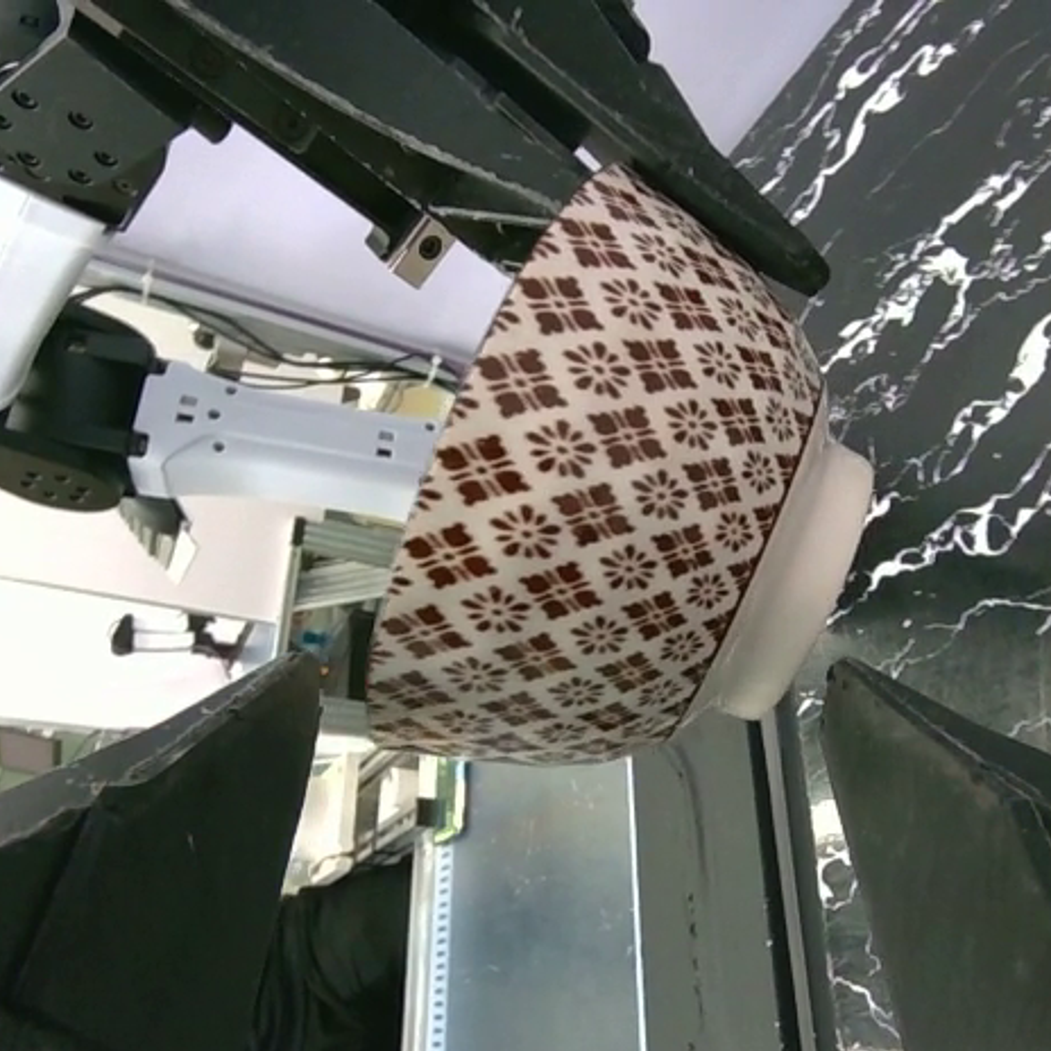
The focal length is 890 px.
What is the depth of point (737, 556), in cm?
12.7
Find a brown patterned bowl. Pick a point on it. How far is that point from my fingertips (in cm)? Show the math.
Where the fingertips would meet: at (562, 669), depth ≈ 14.9 cm
Brown patterned bowl: at (633, 533), depth ≈ 12.0 cm
Forward = object depth - fingertip depth = 12.0 - 14.9 = -2.9 cm
Right of the fingertips ≈ 1.0 cm
Down from the fingertips ≈ -2.2 cm
Distance = sqrt(forward^2 + right^2 + down^2) = sqrt((-2.9)^2 + 1.0^2 + (-2.2)^2) = 3.8 cm
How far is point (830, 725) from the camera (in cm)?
14.1
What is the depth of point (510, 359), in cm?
11.5
